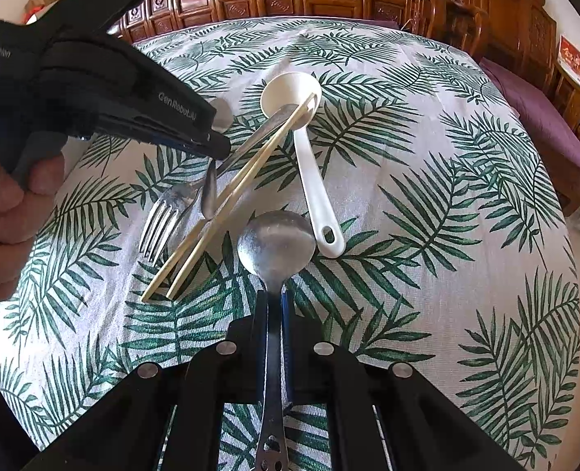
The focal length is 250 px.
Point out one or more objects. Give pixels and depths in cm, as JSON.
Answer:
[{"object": "large metal spoon", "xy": [275, 244], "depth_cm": 13.3}]

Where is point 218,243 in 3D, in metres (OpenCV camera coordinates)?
(-0.043, 0.005, 0.149)

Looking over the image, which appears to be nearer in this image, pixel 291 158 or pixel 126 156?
pixel 291 158

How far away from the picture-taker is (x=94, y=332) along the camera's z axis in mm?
121

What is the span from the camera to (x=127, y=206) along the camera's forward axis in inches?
6.68

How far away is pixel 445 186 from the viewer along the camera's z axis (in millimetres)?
162

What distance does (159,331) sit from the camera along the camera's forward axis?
12.3 centimetres

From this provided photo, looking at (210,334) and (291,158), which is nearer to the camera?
(210,334)

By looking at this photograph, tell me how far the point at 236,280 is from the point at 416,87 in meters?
0.289

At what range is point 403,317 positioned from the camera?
121 millimetres

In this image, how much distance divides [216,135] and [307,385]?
14.9 cm

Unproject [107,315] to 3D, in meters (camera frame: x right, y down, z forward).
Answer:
(-0.119, 0.053, 0.127)

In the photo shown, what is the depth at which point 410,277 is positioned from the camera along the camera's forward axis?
0.132 meters

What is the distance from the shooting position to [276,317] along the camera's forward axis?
110mm

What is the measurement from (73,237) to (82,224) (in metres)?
0.014

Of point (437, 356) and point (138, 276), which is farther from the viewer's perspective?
point (138, 276)

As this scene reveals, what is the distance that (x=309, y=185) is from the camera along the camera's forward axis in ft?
0.537

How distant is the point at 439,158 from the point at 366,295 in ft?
0.446
